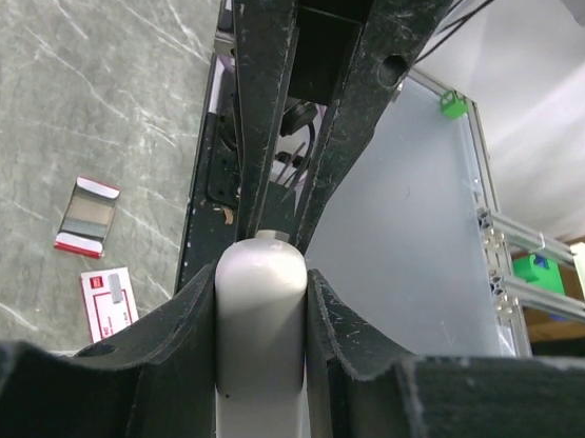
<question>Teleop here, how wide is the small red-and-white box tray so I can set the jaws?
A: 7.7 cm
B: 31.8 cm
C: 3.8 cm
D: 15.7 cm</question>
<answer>C</answer>
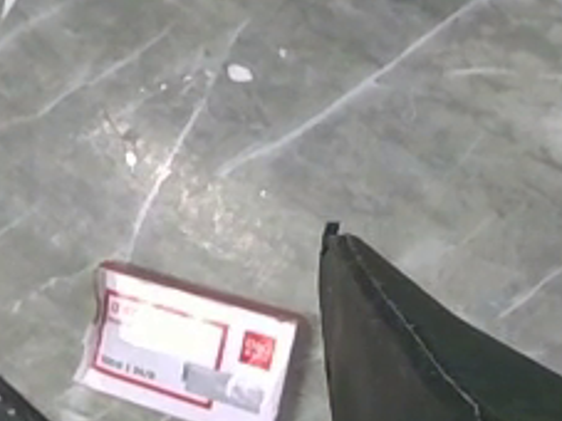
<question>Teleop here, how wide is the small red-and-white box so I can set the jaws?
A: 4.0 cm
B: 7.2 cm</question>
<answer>A</answer>
